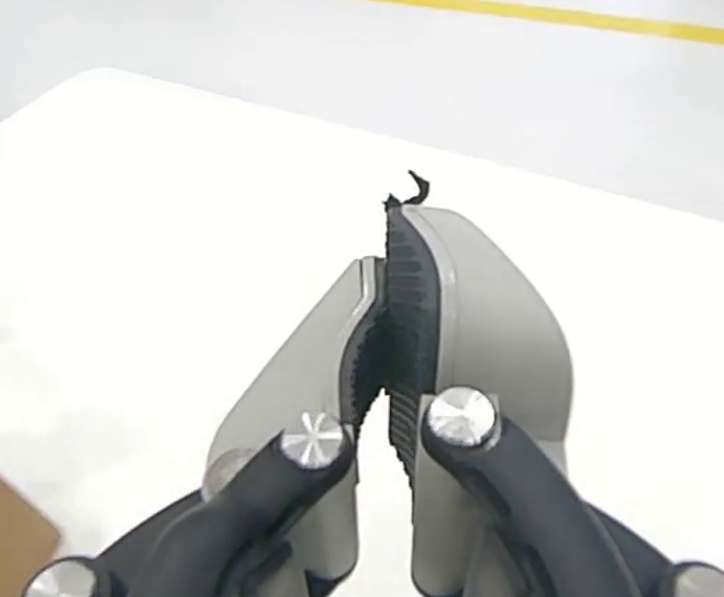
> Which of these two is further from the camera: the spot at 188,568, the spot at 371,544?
The spot at 371,544.
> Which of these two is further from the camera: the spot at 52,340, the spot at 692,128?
The spot at 692,128.
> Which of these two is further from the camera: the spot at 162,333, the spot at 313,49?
The spot at 313,49.
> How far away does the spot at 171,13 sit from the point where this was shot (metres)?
2.329 m.
